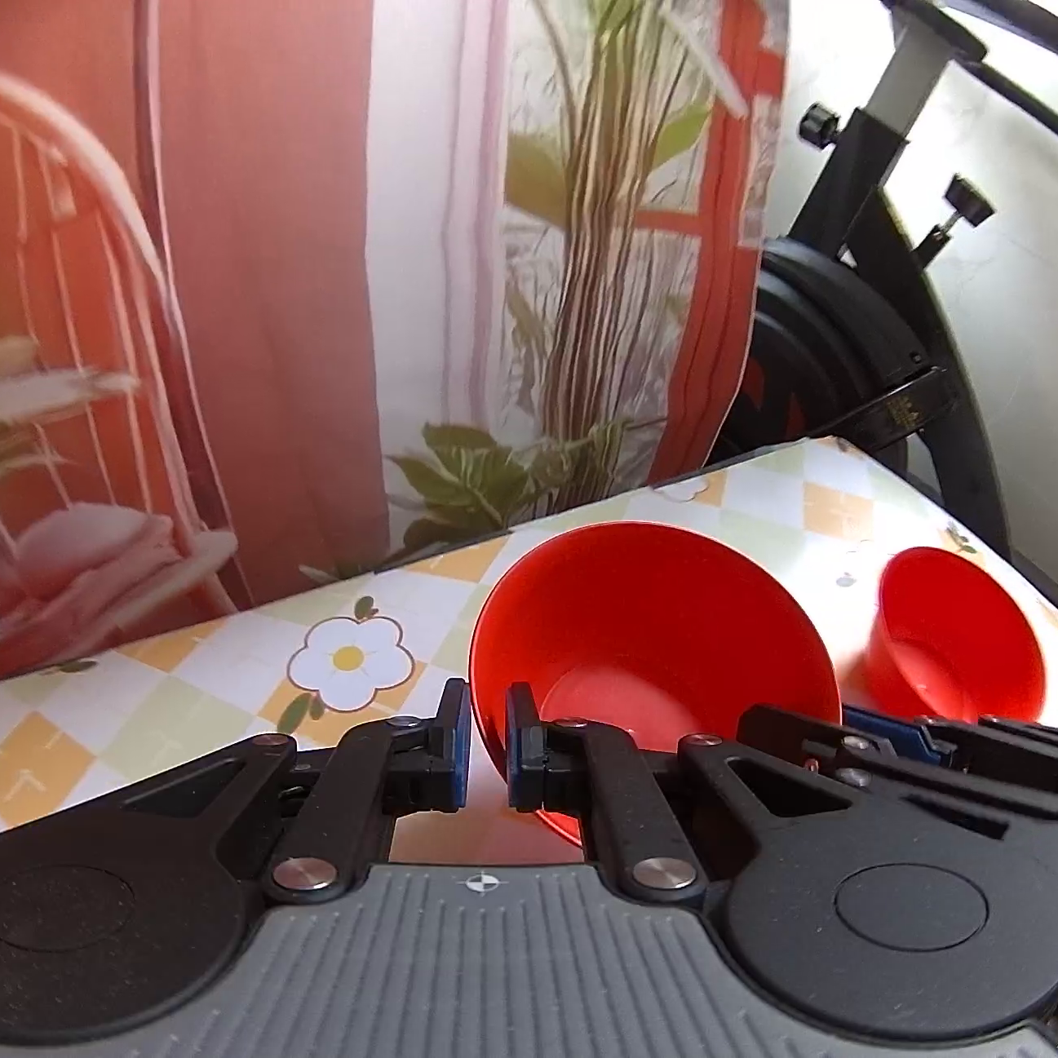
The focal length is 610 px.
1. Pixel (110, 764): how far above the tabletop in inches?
0.0
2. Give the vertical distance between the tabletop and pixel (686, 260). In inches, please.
3.7
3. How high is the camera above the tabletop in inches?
9.3
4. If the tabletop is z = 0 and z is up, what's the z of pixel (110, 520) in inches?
0.8
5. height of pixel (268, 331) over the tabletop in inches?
4.0
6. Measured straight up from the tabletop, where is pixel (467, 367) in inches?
1.3
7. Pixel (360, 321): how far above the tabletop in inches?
3.5
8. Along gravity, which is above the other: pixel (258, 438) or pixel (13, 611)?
pixel (258, 438)
